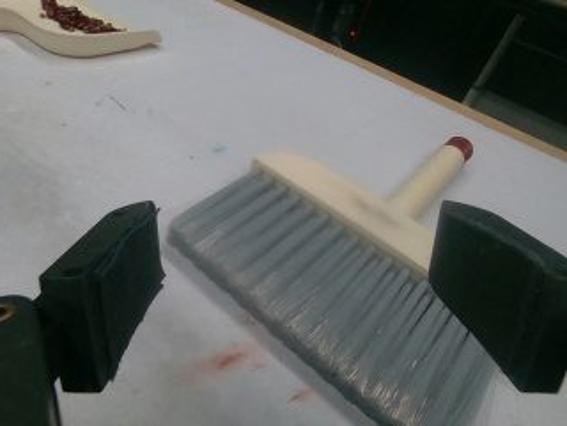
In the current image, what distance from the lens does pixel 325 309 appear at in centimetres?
16.4

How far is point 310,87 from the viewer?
37.7cm

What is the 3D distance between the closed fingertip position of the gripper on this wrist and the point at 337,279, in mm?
72

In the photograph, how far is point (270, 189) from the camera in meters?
0.215

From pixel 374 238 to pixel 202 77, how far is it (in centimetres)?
22.9

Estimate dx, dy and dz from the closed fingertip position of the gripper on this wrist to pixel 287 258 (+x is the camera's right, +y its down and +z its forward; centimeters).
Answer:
(-0.1, 1.5, 6.9)

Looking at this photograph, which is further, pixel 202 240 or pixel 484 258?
pixel 202 240

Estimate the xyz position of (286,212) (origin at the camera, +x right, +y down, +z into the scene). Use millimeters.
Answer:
(1, 0, 201)

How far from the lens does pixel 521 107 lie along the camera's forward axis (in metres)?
1.458

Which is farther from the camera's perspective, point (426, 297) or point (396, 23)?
point (396, 23)

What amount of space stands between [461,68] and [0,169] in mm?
1690

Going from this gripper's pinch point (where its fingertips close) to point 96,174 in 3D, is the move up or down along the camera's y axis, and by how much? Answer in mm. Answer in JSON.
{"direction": "up", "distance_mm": 28}

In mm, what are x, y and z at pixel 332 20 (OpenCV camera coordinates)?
(226, -899, 1805)

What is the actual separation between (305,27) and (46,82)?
4.746 ft

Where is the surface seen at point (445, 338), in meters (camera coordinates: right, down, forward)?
(0.068, 0.052, 0.164)

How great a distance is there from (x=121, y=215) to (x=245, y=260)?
0.294 ft

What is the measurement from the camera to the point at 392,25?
1768 mm

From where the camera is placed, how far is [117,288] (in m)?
0.073

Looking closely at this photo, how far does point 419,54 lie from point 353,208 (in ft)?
5.654

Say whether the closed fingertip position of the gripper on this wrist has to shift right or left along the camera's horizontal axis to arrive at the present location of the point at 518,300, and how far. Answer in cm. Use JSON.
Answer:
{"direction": "right", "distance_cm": 4.1}

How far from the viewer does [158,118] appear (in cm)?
27.2

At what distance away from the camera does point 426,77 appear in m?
1.689

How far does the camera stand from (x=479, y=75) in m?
1.499

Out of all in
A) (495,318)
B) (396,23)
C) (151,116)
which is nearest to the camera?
(495,318)

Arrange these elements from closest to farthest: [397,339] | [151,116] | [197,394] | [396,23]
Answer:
[197,394]
[397,339]
[151,116]
[396,23]

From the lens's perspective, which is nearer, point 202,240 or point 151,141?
point 202,240

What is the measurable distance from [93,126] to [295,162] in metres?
0.135
